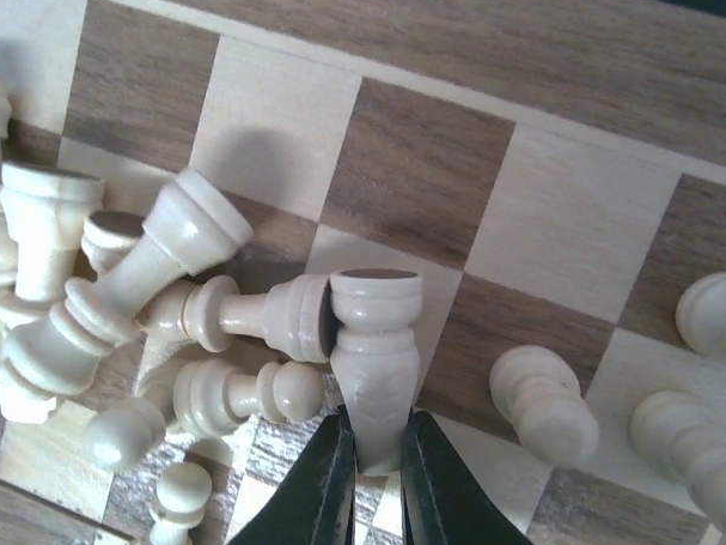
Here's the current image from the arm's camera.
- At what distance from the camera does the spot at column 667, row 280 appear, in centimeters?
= 8.6
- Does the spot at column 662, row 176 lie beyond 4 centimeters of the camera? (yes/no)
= yes
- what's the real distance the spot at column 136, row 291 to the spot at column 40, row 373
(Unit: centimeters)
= 2.1
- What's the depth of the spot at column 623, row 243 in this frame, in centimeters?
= 8.6
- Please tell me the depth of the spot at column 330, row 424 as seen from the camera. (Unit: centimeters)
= 8.3
